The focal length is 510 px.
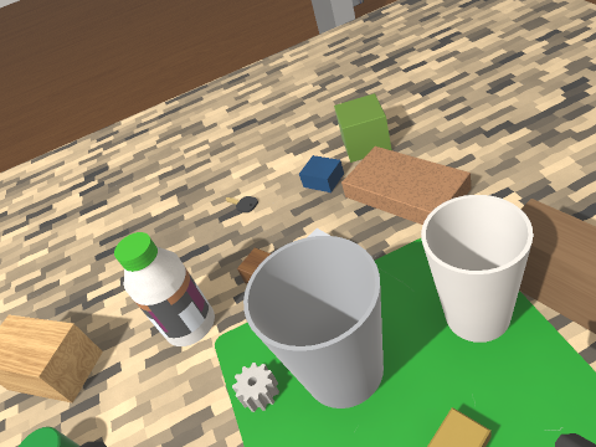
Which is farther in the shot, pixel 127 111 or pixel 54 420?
pixel 127 111

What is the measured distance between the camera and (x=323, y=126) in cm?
65.0

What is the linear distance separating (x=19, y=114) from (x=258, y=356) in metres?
2.62

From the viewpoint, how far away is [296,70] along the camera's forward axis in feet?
2.52

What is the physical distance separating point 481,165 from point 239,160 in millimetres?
290

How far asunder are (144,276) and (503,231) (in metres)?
0.28

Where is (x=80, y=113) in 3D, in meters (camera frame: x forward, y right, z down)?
(2.433, -1.010, -0.510)

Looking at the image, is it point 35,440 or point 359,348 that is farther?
point 35,440

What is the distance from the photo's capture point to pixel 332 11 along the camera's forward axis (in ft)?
6.59

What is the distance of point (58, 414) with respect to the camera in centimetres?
45.5

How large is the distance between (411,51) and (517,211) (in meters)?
0.44

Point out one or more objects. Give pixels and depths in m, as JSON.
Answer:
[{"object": "cup", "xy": [318, 311], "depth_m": 0.407}, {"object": "block", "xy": [460, 432], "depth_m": 0.338}, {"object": "gear", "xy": [256, 386], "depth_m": 0.399}, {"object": "box", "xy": [404, 184], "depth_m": 0.504}, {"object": "bottle", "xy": [164, 289], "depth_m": 0.417}]

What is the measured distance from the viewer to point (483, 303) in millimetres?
347

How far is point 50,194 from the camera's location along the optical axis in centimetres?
70.4

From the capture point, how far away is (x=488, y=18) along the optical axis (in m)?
0.73

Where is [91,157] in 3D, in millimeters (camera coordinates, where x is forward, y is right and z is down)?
(744, -293, -94)

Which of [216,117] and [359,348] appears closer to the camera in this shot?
[359,348]

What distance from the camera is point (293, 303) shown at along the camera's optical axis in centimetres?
39.1
